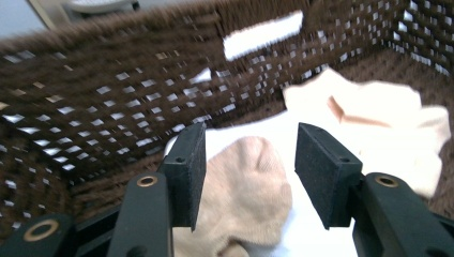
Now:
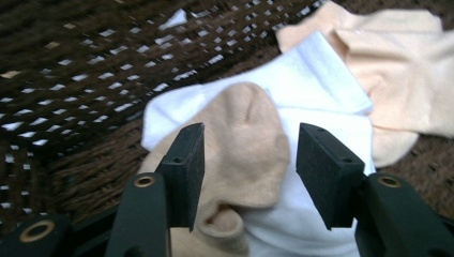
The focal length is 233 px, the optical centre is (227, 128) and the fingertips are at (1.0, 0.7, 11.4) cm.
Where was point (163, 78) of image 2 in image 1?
[183, 121]
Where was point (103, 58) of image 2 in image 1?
[139, 102]
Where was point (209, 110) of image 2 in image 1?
[224, 155]
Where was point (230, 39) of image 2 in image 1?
[244, 92]
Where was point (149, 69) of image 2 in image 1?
[175, 113]
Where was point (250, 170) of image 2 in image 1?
[257, 211]
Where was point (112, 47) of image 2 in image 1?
[149, 94]
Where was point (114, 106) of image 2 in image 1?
[136, 139]
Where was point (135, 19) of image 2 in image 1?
[171, 74]
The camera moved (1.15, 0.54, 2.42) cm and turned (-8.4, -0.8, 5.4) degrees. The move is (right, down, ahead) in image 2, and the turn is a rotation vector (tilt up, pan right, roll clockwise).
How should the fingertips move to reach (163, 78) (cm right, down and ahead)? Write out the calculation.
In image 1: (183, 121)
Lens distortion: small
Without the rotation = (183, 121) rotated by (8.4, 0.8, -5.4) degrees = (184, 91)
Disparity in x = 184 − 163 = 21 px
Pixels from centre = 184 − 227 = -43 px
Depth = (focal length × move right − pixels from centre × move ahead) / disparity = (233 × 1.15 − (-43) × 2.42) / 21 = (267.95 − (-104.06)) / 21 = 372.01 / 21 = 17.7 cm
Right of the camera = (x − centre x) × depth / focal length = (163 − 227) × 17.7 / 233 = -4.9 cm
Down from the camera = (y − centre y) × depth / focal length = (78 − 128) × 17.7 / 233 = -3.8 cm
Offset = (right, down, depth) − fingertips = (-4.9, -3.8, 17.7) − (1.0, 0.7, 11.4) = (-5.9, -4.5, 6.3) cm
Between the fingers? no
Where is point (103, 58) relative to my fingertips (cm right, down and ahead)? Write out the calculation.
In image 1: (139, 102)
Lens distortion: small
Without the rotation = (139, 102) rotated by (8.4, 0.8, -5.4) degrees = (137, 75)
Disparity in x = 137 − 103 = 34 px
Pixels from centre = 137 − 227 = -90 px
Depth = (focal length × move right − pixels from centre × move ahead) / disparity = (233 × 1.15 − (-90) × 2.42) / 34 = (267.95 − (-217.8)) / 34 = 485.75 / 34 = 14.3 cm
Right of the camera = (x − centre x) × depth / focal length = (103 − 227) × 14.3 / 233 = -7.6 cm
Down from the camera = (y − centre y) × depth / focal length = (58 − 128) × 14.3 / 233 = -4.3 cm
Offset = (right, down, depth) − fingertips = (-7.6, -4.3, 14.3) − (1.0, 0.7, 11.4) = (-8.6, -5.0, 2.9) cm
Between the fingers? no
